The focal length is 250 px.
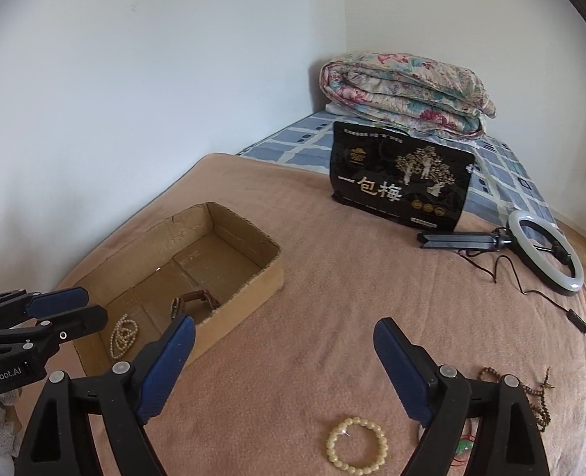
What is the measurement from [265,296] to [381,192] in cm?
25.3

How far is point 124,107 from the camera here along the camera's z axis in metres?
0.365

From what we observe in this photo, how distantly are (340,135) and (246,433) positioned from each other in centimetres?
43.0

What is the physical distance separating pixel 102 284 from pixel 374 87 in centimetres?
108.5

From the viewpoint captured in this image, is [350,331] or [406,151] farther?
[406,151]

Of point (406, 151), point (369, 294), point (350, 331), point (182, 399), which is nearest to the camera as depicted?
point (182, 399)

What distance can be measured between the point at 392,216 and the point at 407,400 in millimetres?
382

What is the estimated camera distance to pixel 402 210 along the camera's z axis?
39.7 cm

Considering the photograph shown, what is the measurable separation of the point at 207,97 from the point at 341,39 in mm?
1053

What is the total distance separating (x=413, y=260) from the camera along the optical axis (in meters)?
0.351

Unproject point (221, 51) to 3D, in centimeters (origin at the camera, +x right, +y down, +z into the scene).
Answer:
(-18.0, -49.3, 50.9)

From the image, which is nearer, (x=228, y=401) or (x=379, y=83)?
(x=228, y=401)

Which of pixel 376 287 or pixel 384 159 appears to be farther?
pixel 384 159

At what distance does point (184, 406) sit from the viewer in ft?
0.665

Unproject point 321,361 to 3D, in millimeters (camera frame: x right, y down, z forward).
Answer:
(31, 131, 245)

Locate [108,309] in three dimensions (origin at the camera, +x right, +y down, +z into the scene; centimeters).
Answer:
(-26.4, 10.0, 28.1)

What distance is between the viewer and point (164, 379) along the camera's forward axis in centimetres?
7.3

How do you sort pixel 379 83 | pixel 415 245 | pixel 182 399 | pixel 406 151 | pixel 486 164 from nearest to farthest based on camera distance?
pixel 182 399 → pixel 406 151 → pixel 415 245 → pixel 486 164 → pixel 379 83

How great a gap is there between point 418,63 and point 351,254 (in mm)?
886

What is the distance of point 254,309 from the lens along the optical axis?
288mm

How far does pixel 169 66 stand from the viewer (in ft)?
1.345

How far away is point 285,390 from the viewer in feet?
0.724

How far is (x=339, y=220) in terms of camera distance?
42.5 centimetres
